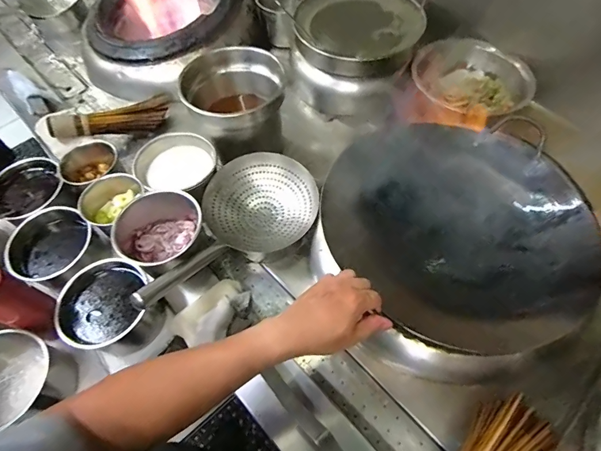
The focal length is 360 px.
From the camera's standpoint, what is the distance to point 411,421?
622mm

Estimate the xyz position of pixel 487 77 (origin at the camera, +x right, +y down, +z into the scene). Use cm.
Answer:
(49.9, -39.4, 96.7)

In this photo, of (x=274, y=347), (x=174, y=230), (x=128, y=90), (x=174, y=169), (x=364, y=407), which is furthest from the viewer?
(x=128, y=90)

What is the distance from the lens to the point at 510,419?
1.833ft

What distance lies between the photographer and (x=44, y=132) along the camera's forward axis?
932mm

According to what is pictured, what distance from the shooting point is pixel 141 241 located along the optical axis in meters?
0.74

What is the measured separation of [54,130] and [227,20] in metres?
0.56

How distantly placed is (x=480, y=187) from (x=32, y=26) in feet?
5.25

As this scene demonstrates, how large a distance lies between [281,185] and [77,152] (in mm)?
482

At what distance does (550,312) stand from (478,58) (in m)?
0.76

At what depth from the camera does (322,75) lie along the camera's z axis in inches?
40.80

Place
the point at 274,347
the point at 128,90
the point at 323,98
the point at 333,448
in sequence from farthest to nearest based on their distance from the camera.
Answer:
the point at 128,90 > the point at 323,98 > the point at 333,448 > the point at 274,347

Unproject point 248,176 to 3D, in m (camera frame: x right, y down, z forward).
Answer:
(-0.119, -0.114, 0.838)

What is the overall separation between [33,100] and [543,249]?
124.1 cm

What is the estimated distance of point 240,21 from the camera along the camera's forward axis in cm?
107.7

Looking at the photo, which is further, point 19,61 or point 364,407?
point 19,61

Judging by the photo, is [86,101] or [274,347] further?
[86,101]

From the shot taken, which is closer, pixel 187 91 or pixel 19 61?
pixel 187 91

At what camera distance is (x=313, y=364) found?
678 mm

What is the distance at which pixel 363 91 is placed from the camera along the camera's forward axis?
38.56 inches

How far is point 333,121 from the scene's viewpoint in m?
1.02

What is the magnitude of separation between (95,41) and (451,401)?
1327mm

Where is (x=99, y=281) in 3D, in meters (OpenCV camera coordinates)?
(-0.371, 0.104, 0.669)
